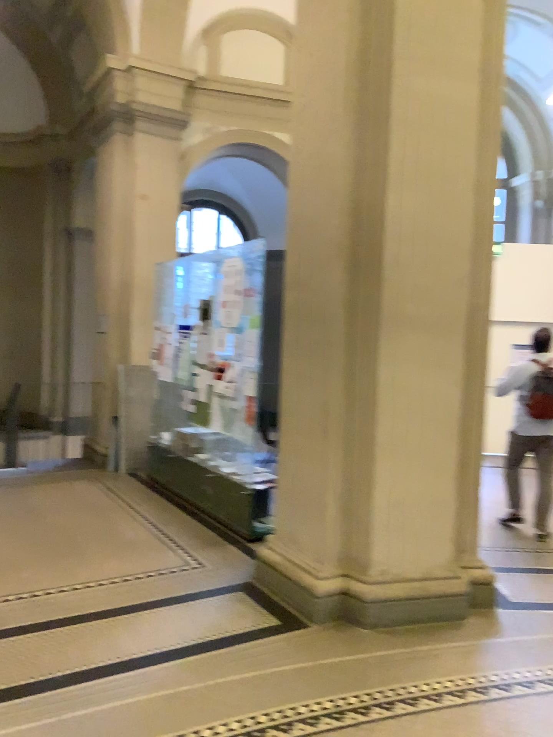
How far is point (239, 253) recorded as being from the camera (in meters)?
4.89

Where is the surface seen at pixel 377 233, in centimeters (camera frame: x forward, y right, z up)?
(351, 58, 73)

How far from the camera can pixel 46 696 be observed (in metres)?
2.68

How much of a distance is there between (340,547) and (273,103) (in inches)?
112

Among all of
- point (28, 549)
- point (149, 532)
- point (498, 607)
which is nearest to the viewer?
point (498, 607)

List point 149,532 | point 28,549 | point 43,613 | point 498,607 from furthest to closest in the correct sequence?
point 149,532
point 28,549
point 498,607
point 43,613

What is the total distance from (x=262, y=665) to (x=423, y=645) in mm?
893

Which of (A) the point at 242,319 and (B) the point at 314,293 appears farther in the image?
(A) the point at 242,319

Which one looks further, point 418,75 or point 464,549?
point 464,549

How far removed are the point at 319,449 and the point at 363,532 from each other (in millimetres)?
541

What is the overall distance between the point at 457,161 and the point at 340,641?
2.82 metres

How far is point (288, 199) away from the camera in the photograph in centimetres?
374

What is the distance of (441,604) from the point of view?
366 centimetres

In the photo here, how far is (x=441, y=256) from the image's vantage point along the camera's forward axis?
12.0 feet

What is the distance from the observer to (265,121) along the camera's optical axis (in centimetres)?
403

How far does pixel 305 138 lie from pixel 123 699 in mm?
3042

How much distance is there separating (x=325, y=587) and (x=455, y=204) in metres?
2.37

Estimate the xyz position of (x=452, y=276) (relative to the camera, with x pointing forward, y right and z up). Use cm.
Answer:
(370, 106, 51)

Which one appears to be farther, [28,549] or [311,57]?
[28,549]

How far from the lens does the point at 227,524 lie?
16.1 feet

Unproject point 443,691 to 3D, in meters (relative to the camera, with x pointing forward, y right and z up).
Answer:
(2.85, 0.78, -1.53)

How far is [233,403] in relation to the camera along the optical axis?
16.1 ft

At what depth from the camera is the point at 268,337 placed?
4.23 metres
